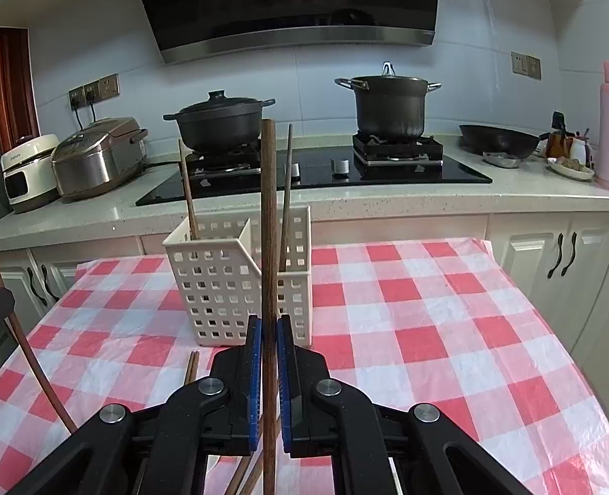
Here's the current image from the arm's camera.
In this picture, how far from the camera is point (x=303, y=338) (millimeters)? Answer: 345 mm or so.
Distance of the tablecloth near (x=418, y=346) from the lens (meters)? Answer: Depth: 0.341 m.
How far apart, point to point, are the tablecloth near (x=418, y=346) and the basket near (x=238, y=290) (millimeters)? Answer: roughly 218 mm
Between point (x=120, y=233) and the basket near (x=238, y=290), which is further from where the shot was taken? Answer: Farther: point (x=120, y=233)
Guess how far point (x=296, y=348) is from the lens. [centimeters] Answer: Approximately 10.1 cm.
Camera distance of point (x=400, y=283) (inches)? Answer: 18.1 in.
